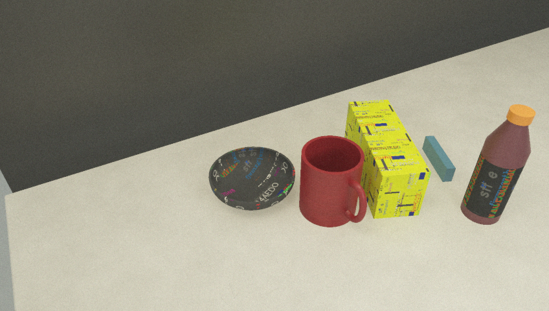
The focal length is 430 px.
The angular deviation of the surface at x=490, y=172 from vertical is 0°.
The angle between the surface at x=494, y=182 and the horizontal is 90°.
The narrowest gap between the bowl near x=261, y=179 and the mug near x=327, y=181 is 10 mm.
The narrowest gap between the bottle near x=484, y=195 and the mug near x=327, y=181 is 159 mm.
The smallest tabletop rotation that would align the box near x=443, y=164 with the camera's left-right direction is 84°.
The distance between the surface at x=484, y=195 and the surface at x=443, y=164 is 104 mm.
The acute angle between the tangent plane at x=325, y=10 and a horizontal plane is 90°.
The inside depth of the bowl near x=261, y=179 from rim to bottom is 37 mm.
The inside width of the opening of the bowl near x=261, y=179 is 127 mm.
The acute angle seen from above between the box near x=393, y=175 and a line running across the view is 84°.
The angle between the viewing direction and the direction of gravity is 51°.
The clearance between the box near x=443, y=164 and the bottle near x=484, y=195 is 42 mm.
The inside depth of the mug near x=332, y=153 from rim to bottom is 100 mm.
